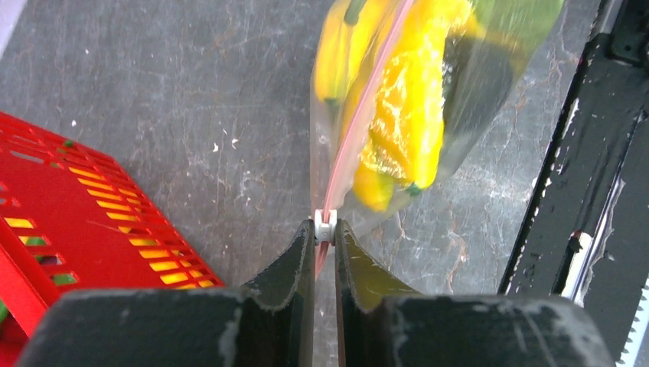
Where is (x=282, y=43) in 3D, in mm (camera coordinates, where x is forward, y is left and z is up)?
(400, 57, 171)

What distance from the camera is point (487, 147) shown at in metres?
0.355

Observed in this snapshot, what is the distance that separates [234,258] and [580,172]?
1.256 ft

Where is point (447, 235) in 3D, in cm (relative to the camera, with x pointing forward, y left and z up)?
(35.1, -12.5, -5.5)

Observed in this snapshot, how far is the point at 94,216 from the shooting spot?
26.6 cm

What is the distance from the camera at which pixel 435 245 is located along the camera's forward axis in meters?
0.351

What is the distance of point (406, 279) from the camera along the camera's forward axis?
352 millimetres

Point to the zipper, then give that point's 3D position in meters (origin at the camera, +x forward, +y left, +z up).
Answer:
[365, 115], at (0.135, -0.015, 0.028)

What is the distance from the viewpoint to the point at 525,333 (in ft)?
0.101

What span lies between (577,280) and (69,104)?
63.4 centimetres

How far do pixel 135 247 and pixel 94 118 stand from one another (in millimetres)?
246

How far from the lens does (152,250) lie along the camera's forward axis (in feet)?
0.985

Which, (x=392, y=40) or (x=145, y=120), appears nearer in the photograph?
(x=392, y=40)

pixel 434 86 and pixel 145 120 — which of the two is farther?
pixel 145 120

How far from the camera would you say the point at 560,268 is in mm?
331

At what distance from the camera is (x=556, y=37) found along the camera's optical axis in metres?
0.357

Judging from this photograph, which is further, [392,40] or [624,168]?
[624,168]

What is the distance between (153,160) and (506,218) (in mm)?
413
